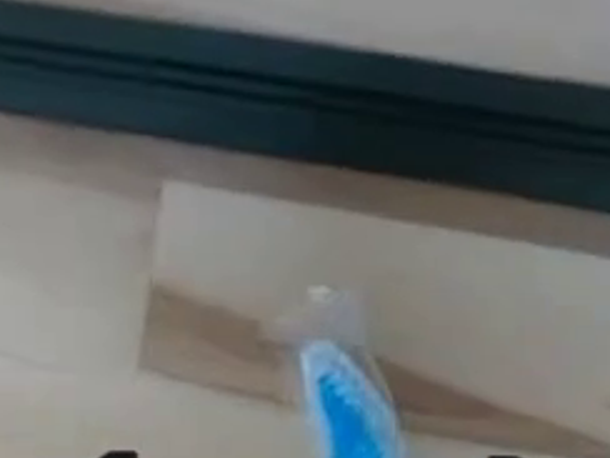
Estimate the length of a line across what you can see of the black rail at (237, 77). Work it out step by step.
Physical size: about 2.1 cm
Endpoints: (227, 149), (244, 32)
Size in pixels = sqrt((244 - 227)^2 + (149 - 32)^2) = 118 px
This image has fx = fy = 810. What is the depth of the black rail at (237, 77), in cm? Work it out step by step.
Depth = focal length * physical size / size in pixels = 810 * 2.1 / 118 = 14.4 cm
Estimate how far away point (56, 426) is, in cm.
18.0
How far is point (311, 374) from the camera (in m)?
0.168
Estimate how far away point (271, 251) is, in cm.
16.5
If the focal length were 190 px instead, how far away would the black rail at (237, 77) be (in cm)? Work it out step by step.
Depth = focal length * physical size / size in pixels = 190 * 2.1 / 118 = 3.4 cm
